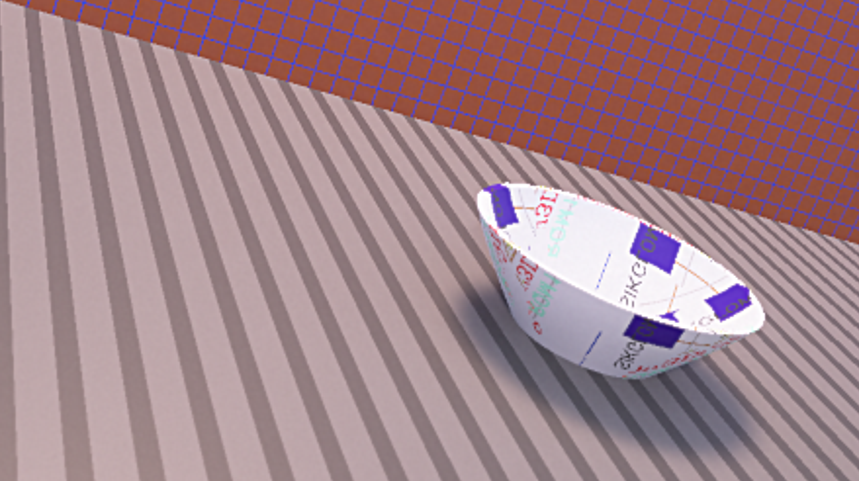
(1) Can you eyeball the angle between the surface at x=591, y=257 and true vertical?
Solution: 39 deg.
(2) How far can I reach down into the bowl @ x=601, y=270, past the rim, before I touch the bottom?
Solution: 22 mm.
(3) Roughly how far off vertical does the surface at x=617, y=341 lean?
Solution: 38 deg.
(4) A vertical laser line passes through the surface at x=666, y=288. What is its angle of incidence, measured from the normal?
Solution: 52 deg.
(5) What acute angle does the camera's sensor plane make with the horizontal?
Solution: 71 deg.
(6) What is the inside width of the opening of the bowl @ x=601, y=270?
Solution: 78 mm.
